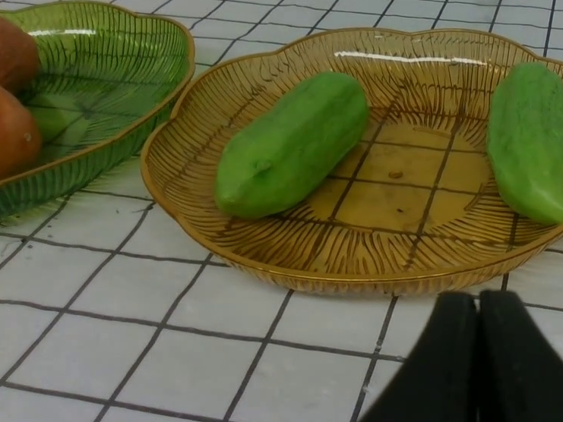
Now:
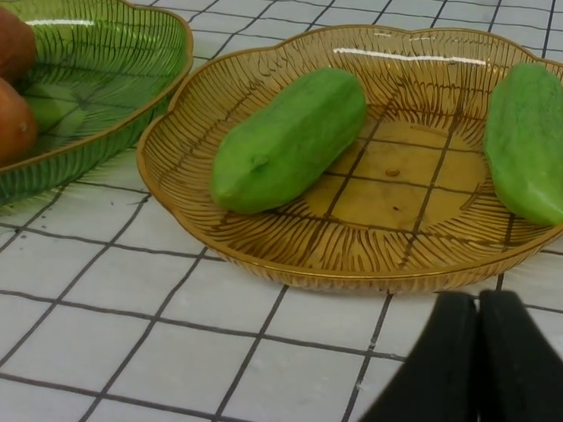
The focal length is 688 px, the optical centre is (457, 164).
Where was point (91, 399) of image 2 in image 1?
[100, 407]
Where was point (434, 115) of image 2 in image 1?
[436, 116]
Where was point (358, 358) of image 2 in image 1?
[365, 361]
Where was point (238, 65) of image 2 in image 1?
[239, 71]
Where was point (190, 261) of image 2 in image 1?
[195, 267]
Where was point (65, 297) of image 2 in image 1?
[72, 306]
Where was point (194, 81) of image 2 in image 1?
[196, 88]
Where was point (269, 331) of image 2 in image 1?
[275, 335]
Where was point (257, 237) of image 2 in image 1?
[261, 242]
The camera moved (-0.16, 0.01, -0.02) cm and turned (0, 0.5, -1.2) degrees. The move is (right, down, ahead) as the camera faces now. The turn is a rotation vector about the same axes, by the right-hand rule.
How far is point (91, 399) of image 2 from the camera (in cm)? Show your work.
In image 1: (100, 407)
Lens distortion: small
Corrected for the turn = (100, 407) rotated by (0, -0.5, 1.2) degrees = (87, 400)
Parallax in x = 87 - 91 = -4 px, too small to triangulate
Depth ≈ 27.3 cm
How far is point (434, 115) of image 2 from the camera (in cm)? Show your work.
In image 1: (436, 116)
Lens distortion: small
Corrected for the turn = (436, 116) rotated by (0, -0.5, 1.2) degrees = (431, 115)
Parallax in x = 431 - 434 = -3 px, too small to triangulate
Depth ≈ 45.7 cm
